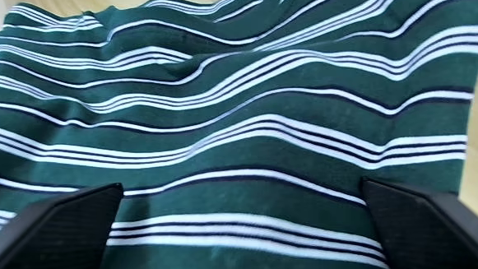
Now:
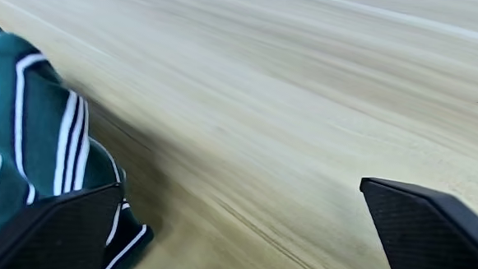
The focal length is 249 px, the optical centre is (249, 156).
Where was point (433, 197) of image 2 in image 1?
on the gripper
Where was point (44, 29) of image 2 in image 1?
out of view
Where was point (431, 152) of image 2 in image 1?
out of view
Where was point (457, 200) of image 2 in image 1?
on the gripper
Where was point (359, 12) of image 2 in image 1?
out of view
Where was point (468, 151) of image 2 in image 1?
out of view
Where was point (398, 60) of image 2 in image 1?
out of view
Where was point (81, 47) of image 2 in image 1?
out of view
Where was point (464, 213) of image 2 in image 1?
on the gripper
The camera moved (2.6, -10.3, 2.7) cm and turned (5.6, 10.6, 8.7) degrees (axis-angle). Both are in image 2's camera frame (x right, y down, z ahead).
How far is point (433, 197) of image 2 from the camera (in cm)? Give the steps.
In image 1: it moves with the camera, so can't triangulate
Estimated depth ≈ 6.4 cm
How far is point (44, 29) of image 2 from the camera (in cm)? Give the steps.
In image 1: out of view, so can't triangulate
Estimated depth ≈ 28.0 cm
